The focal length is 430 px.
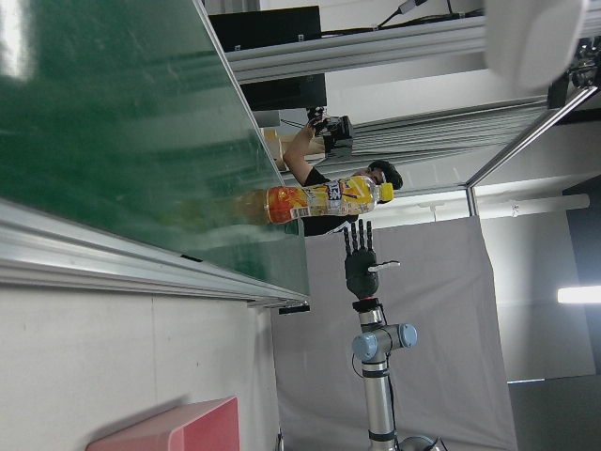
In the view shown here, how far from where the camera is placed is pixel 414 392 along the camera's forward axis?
1.738 m

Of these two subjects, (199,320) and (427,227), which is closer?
(199,320)

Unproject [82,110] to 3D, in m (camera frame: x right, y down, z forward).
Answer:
(-0.098, -0.051, 0.192)

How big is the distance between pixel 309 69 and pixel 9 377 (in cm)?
61.5

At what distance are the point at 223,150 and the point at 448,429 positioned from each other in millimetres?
1664

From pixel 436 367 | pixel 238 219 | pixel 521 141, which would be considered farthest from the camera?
pixel 436 367

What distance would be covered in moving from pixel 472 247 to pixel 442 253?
12.6cm

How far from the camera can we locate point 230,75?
537 mm

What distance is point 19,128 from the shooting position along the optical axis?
5.97 inches

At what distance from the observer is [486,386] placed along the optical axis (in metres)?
1.716

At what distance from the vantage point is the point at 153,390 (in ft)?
2.242

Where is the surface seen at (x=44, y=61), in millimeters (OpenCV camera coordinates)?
(-101, -64, 170)

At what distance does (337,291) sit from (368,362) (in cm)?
54.5

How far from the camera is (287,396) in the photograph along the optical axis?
179.0cm

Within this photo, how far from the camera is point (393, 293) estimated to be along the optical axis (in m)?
1.812

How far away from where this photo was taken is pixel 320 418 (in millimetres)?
1763

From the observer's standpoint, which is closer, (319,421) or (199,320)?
(199,320)

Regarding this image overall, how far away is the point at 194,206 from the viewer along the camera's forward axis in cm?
33.7

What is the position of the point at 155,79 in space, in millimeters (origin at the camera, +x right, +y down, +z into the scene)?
(-96, -95, 283)

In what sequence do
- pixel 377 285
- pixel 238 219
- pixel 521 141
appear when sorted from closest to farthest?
1. pixel 238 219
2. pixel 521 141
3. pixel 377 285

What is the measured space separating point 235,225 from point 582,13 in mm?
350

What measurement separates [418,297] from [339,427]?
2.028 ft

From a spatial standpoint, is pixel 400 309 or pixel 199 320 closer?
pixel 199 320
